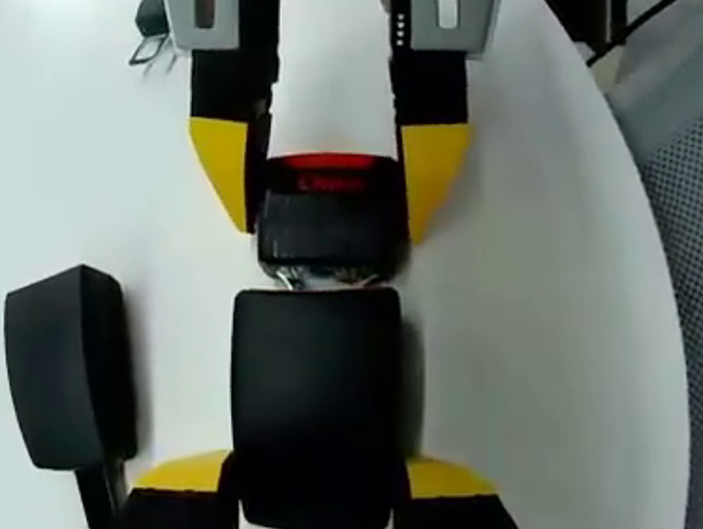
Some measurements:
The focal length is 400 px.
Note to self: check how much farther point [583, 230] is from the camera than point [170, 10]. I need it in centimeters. 5.8 cm
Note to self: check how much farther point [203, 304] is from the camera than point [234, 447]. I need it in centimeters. 4.4 cm
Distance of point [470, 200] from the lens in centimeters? 16.0 cm
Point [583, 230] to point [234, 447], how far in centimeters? 16.1 cm
